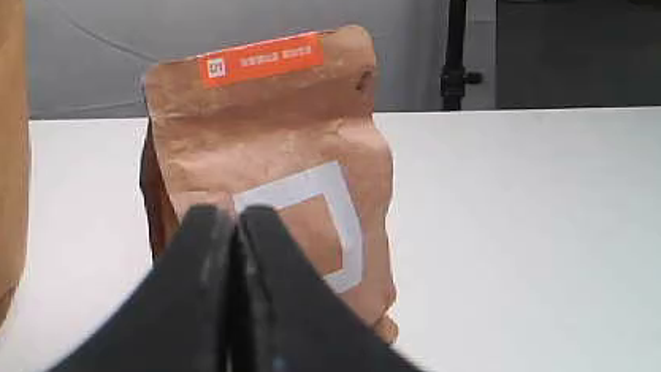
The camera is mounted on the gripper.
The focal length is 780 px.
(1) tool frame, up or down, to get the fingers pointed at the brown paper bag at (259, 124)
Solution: Down
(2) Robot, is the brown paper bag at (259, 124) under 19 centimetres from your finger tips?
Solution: No
